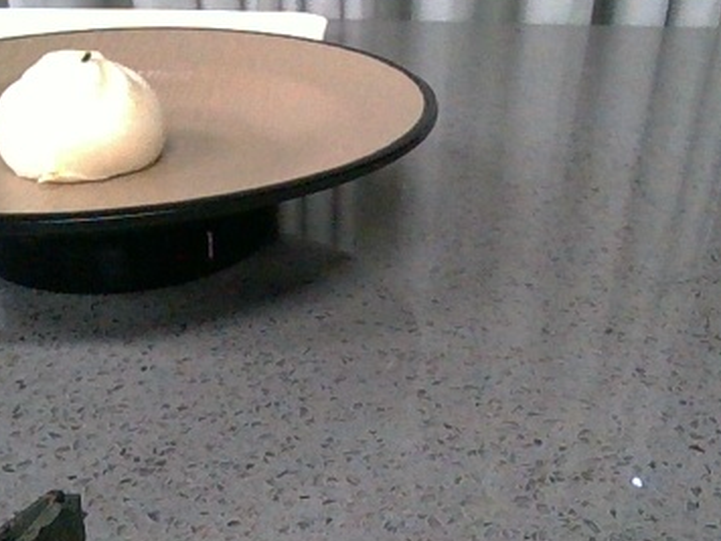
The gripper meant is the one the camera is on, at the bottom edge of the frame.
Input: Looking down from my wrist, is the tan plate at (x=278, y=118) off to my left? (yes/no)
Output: Yes.
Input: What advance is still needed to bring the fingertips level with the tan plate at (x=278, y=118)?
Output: 0.253 m.
